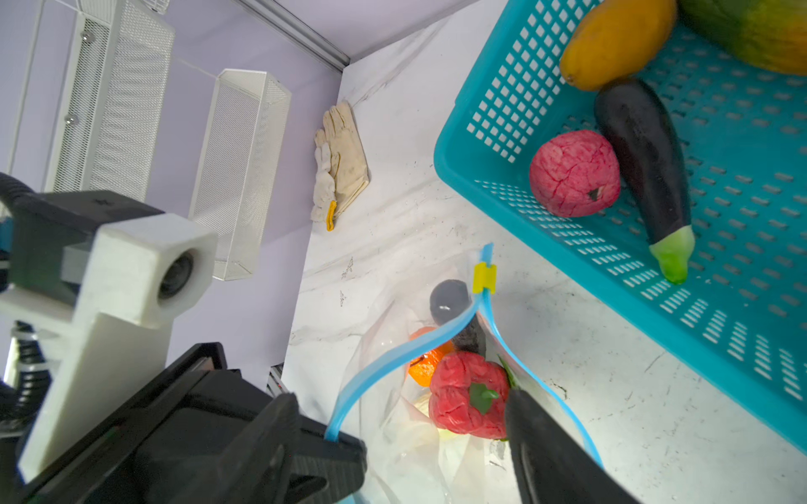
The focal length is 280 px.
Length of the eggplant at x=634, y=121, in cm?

It measures roughly 14.2 cm.

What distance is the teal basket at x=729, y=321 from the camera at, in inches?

7.3 in, roughly.

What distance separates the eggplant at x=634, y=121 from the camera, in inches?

The camera is 8.7 in from the eggplant at x=634, y=121.

